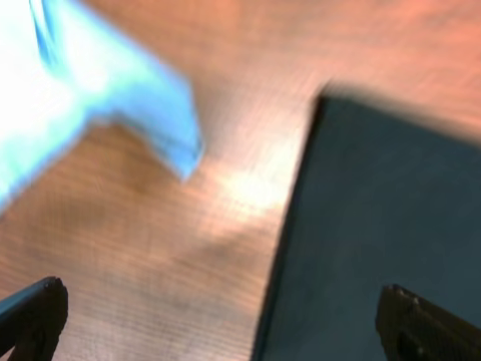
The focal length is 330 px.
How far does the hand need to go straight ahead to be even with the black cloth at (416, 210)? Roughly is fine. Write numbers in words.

Nine centimetres.

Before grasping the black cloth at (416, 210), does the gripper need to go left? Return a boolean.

False

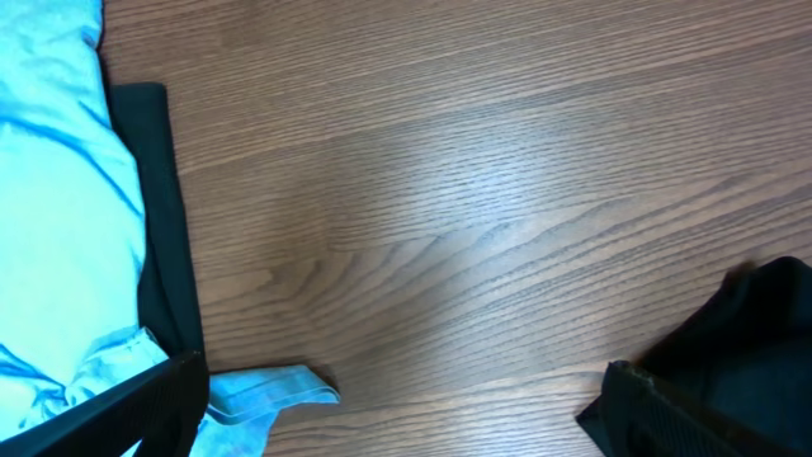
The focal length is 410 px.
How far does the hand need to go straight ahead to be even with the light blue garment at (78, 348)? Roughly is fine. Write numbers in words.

Sixteen centimetres.

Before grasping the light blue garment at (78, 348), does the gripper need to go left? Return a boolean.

True

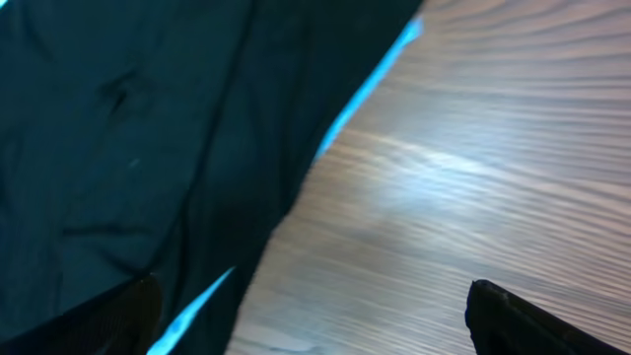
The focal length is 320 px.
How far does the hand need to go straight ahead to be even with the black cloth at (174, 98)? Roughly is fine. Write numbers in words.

Sixteen centimetres.

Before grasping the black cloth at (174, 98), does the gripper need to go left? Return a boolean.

True

